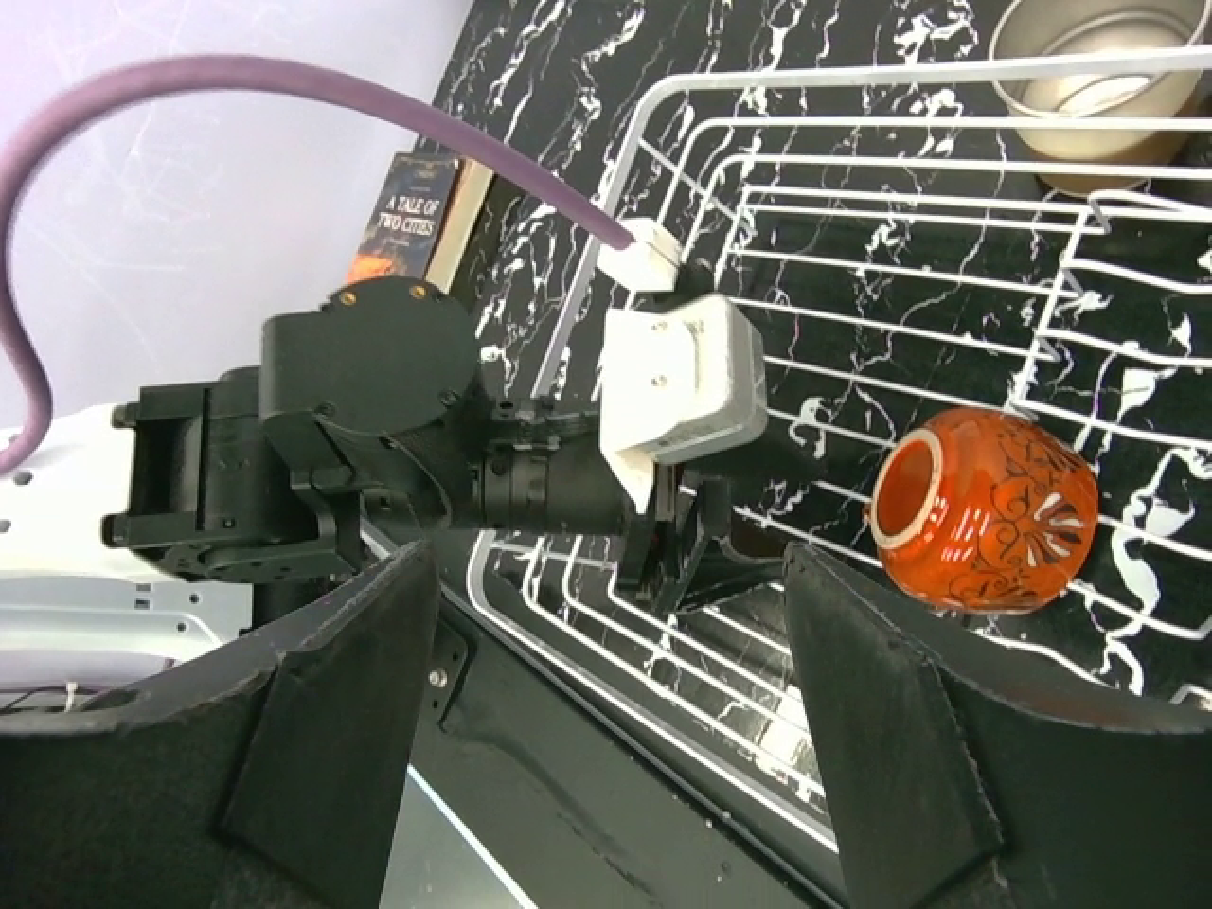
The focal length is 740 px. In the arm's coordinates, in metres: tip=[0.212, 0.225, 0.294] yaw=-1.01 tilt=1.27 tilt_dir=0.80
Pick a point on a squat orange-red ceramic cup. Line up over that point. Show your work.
Squat orange-red ceramic cup: pixel (981, 516)
Going straight down, the gripper lands at: (961, 643)
Offset right in the image ≈ 0.038 m
Offset up in the image ≈ 0.038 m
Image right, in the arm's axes = (cos(yaw), sin(yaw)) = (cos(-1.01), sin(-1.01)) = (0.532, -0.847)
Image up, in the arm's axes = (-sin(yaw), cos(yaw)) = (0.847, 0.532)
Move = offset right · image right + offset up · image up = 0.038 · (0.532, -0.847) + 0.038 · (0.847, 0.532) = (0.052, -0.012) m
Target = tip + move = (0.212, 0.225) + (0.052, -0.012) = (0.264, 0.213) m
Distance to move = √(0.052² + (-0.012)²) = 0.053 m
Lined up before the move (within 0.02 m)? 0.053 ≥ 0.02, so no
